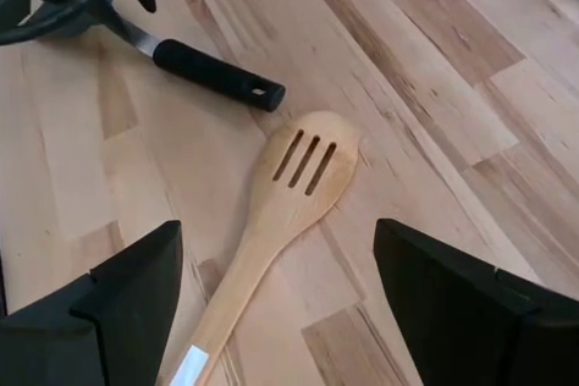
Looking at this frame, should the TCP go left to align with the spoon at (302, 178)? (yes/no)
no
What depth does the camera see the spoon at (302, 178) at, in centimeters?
26.5
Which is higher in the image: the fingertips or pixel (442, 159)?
pixel (442, 159)
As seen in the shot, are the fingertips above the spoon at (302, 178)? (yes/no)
no
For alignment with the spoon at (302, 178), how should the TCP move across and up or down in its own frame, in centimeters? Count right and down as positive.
2.5, 4.6
